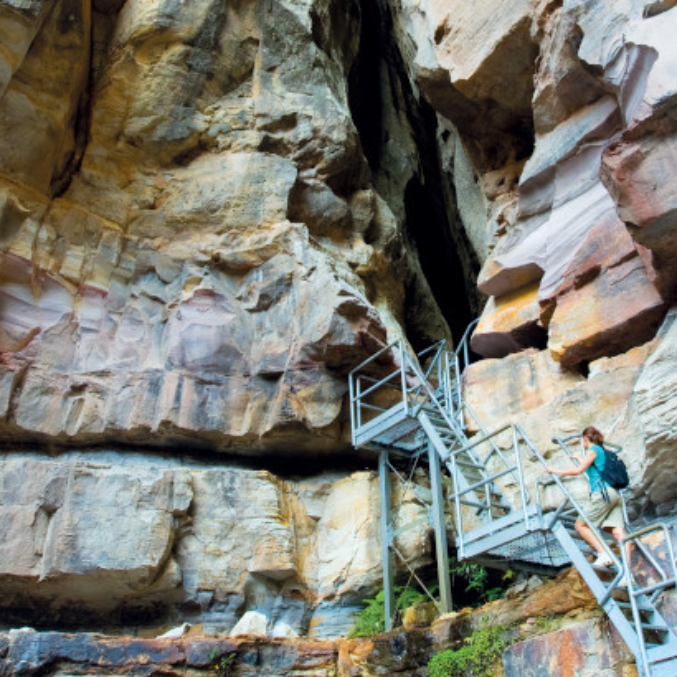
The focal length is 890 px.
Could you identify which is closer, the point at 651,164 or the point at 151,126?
the point at 651,164

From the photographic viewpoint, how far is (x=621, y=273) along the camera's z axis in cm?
979

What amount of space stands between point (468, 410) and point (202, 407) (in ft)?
11.3

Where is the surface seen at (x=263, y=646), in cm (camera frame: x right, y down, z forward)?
(-69, 293, 873)

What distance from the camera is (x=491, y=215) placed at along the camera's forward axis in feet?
44.6

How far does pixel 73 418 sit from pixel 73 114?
178 inches

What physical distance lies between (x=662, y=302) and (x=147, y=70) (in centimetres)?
849

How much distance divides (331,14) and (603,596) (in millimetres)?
13692

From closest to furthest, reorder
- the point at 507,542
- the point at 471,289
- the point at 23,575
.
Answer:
the point at 507,542, the point at 23,575, the point at 471,289

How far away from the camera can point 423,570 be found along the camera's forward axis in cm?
1089

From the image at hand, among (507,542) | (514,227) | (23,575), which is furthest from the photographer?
(514,227)

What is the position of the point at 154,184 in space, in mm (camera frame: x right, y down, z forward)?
(-2702, -2306, 13326)

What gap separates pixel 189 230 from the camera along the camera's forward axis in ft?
42.8

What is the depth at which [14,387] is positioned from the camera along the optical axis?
1123 cm

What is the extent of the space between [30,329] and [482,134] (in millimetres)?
7353

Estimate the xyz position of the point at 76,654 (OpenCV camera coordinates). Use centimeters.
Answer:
(-233, 283, 837)

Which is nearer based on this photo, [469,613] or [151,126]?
[469,613]

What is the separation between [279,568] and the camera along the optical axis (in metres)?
10.9

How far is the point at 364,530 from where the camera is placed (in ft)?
36.8

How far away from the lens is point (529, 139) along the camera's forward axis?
13.7 meters

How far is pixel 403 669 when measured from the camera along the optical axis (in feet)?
27.5

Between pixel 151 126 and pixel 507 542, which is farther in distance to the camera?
pixel 151 126

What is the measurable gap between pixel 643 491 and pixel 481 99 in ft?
24.5
